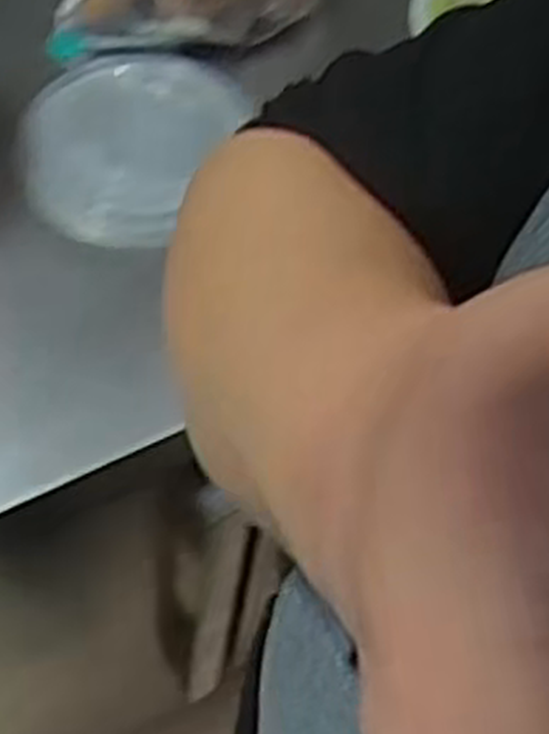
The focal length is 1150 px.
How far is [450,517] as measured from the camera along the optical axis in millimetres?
118

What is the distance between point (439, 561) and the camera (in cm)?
11.8

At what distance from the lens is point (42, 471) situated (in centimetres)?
67.8

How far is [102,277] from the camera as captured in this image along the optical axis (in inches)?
29.76

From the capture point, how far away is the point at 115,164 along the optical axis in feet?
2.59

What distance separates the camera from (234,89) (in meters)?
0.86

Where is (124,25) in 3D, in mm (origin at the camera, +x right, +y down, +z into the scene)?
(-110, -249, 838)

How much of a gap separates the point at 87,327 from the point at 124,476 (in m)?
0.10

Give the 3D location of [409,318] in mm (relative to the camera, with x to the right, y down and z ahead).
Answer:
(22, -8, 197)

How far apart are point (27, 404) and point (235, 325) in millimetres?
468

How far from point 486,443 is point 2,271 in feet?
2.20

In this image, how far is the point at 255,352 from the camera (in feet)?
0.81

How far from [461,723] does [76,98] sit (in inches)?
30.07

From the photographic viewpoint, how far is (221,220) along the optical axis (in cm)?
30.1

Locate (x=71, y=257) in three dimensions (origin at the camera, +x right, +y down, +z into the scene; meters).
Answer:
(-0.136, -0.073, 0.763)

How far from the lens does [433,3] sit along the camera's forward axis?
0.81 metres
